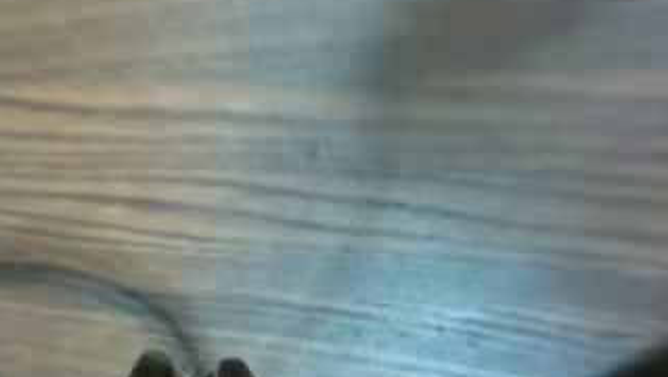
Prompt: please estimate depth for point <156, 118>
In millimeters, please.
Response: 201 mm.

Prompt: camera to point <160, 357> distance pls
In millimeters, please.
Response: 236 mm.

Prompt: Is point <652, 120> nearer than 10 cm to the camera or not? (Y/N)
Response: N.

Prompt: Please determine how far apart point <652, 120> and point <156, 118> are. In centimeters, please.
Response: 13.2 cm.

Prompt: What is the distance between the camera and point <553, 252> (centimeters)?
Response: 19.7 cm.

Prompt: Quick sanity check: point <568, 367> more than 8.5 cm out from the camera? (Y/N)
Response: Y.

